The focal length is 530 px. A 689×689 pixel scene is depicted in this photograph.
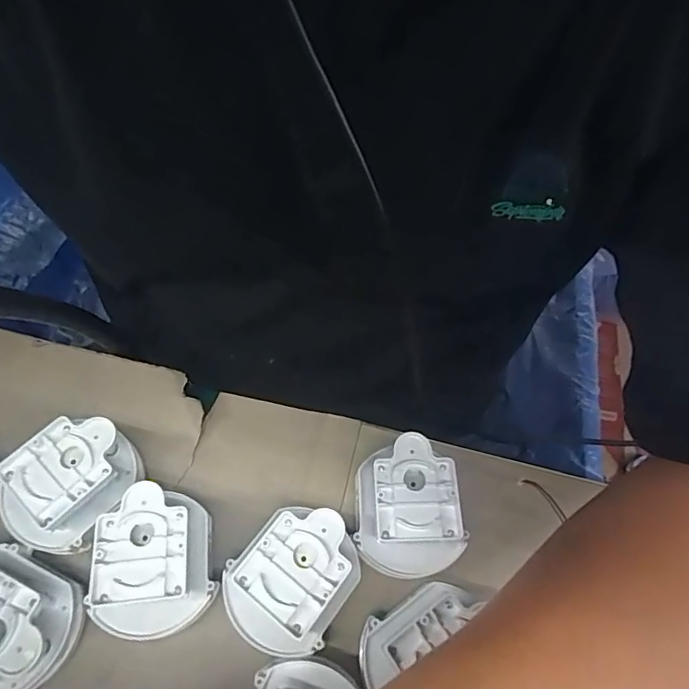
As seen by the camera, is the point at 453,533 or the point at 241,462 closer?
the point at 453,533

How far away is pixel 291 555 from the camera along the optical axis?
0.857ft

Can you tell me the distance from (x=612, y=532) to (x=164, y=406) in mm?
259

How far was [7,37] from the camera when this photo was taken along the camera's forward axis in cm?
20.2

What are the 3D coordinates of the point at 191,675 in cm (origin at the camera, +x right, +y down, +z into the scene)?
(-8.2, 17.7, 28.1)

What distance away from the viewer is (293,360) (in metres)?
0.326

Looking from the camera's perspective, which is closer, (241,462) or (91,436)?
(91,436)

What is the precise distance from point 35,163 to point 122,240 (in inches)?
1.98

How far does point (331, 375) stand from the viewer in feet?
1.088

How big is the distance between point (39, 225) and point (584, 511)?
74.3cm

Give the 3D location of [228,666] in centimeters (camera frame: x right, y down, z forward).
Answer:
(-6.2, 17.3, 28.2)

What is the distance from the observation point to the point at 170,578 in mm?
254

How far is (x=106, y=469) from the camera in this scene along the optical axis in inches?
10.89

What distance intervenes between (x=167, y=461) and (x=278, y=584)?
4.49 inches

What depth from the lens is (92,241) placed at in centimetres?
27.7

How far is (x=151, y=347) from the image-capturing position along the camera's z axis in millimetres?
325

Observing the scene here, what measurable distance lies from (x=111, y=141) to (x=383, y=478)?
0.690ft

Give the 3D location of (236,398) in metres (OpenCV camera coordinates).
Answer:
(-0.071, 0.036, 0.347)

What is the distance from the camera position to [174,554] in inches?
10.13

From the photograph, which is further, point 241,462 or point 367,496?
point 241,462

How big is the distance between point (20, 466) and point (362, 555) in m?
0.184

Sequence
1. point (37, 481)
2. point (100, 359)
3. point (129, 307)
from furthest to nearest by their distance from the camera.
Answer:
point (100, 359) > point (129, 307) > point (37, 481)

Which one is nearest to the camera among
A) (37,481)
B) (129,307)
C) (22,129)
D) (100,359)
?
(22,129)
